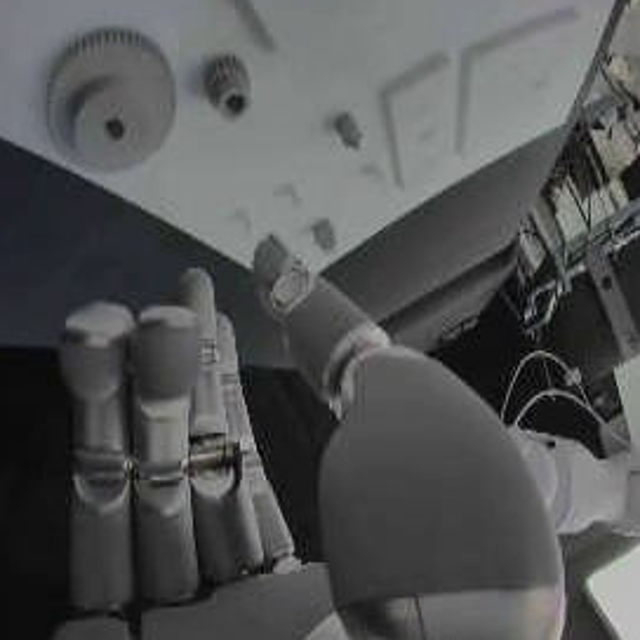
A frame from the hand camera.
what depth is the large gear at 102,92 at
101 millimetres

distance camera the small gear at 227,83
133 millimetres

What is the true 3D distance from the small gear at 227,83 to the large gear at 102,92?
56 millimetres

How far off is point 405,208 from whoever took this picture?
347 millimetres

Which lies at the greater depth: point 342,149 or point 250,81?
point 342,149

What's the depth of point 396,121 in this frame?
212 millimetres

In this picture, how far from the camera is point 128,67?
107 millimetres

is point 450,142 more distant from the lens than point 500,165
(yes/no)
no

